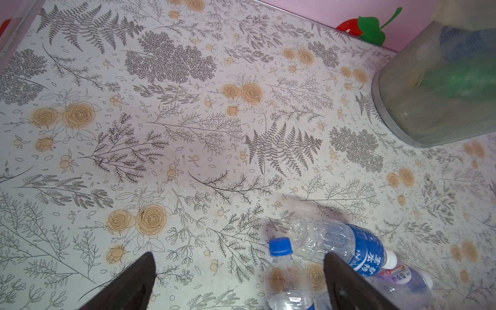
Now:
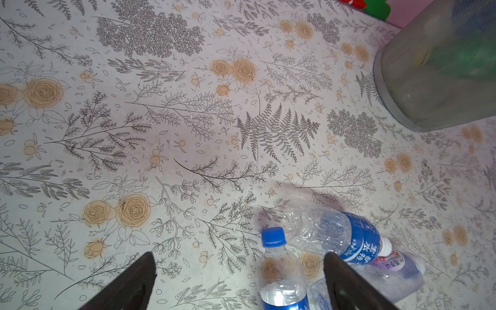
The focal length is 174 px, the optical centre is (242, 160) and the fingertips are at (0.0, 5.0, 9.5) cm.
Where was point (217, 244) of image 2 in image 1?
[226, 253]
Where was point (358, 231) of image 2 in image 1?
[362, 242]
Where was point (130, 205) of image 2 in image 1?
[148, 214]
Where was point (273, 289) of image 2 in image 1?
[281, 297]
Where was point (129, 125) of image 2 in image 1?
[150, 142]
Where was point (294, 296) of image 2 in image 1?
[300, 304]
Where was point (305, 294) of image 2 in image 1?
[312, 303]
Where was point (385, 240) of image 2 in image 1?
[390, 252]
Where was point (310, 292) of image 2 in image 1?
[317, 304]
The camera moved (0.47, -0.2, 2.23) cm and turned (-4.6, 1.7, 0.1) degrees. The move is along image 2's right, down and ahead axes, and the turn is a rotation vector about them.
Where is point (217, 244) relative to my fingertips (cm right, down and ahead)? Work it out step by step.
Match in image 1: (226, 253)
Lens distortion: small
Without the rotation = (226, 253) rotated by (4.6, -1.7, -0.1) degrees = (222, 236)
Shift in y = 236 - 244 = -8 px, too small to triangulate
Depth by eye ≈ 23.7 cm
Right of the camera ≈ -3.4 cm
Down from the camera ≈ 10.7 cm
Offset = (right, down, depth) - fingertips = (-3.4, 10.7, 23.7) - (0.0, 5.0, 9.5) = (-3.4, 5.7, 14.2) cm
If I closed now, would that point be between the fingertips? no
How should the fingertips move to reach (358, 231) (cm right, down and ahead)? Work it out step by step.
Match in image 1: (362, 242)
Lens distortion: small
Without the rotation = (362, 242) rotated by (4.6, -1.7, -0.1) degrees = (351, 224)
Shift in x = 351 - 358 = -7 px, too small to triangulate
Depth by eye ≈ 22.3 cm
Right of the camera ≈ 15.0 cm
Down from the camera ≈ 8.6 cm
Offset = (right, down, depth) - fingertips = (15.0, 8.6, 22.3) - (0.0, 5.0, 9.5) = (15.0, 3.6, 12.8) cm
If I closed now, would that point be between the fingertips? no
